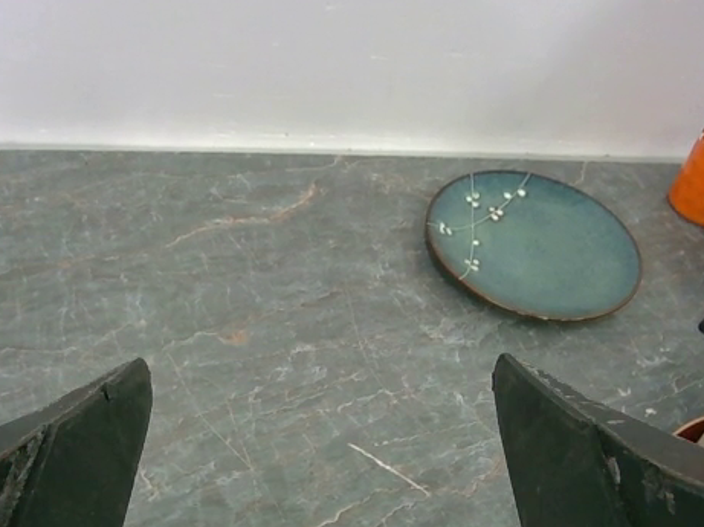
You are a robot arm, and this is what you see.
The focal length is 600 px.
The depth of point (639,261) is 23.1 inches.
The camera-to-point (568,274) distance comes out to 23.2 inches.
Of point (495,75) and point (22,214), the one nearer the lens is point (22,214).
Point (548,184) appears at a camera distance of 26.3 inches.
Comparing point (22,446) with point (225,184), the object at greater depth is point (225,184).
